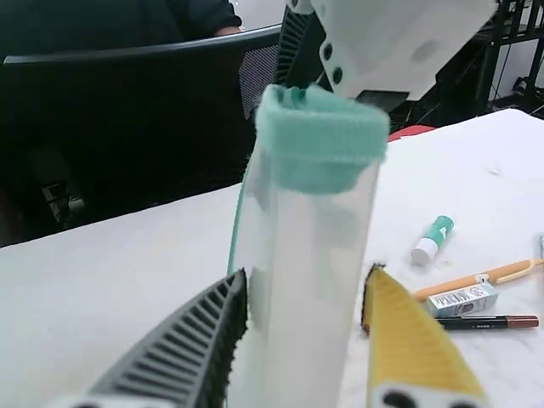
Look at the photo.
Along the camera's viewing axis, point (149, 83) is 23 inches out.
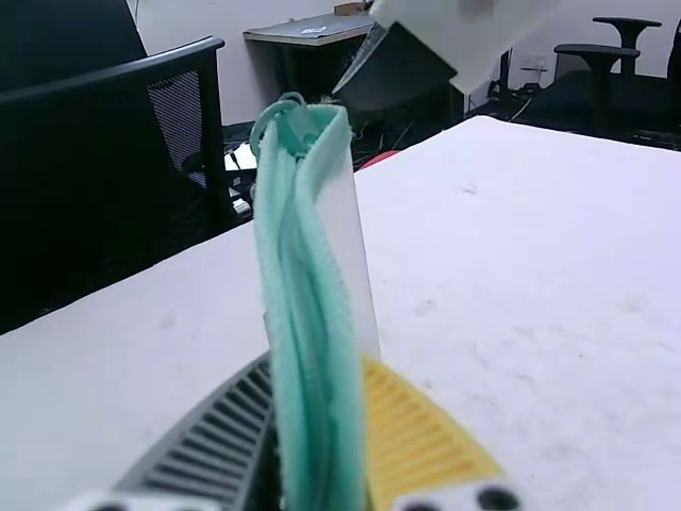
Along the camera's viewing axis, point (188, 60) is 25 inches out.
